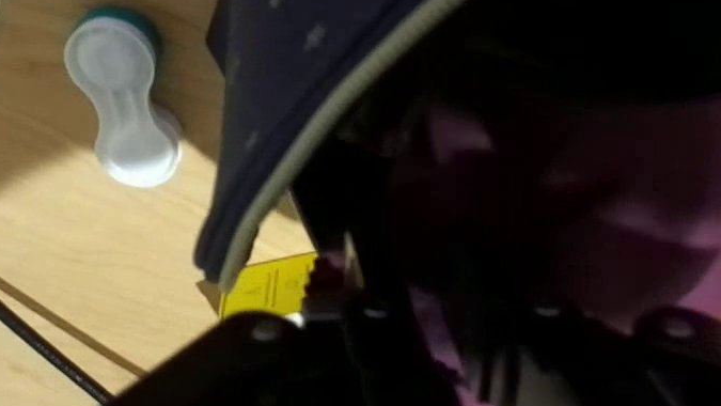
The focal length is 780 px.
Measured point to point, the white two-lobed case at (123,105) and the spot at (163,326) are 134 mm apart.
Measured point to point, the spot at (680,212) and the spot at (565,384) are 48 mm apart.
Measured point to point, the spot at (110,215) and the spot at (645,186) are 225 mm apart.
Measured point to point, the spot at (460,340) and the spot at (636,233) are 37 mm apart.
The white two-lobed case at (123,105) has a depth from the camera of 254 mm.
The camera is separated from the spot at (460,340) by 150 mm.
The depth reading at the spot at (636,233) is 144 mm.
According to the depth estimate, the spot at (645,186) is 140 mm from the camera.
